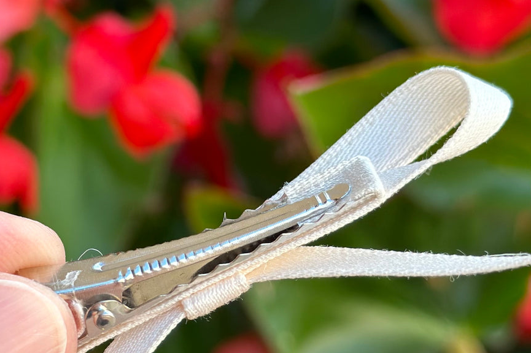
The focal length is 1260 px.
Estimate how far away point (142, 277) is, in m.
0.14
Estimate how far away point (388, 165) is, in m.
0.14
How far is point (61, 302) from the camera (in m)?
0.14
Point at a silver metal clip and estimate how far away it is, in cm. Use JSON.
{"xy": [171, 263], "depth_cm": 13.4}
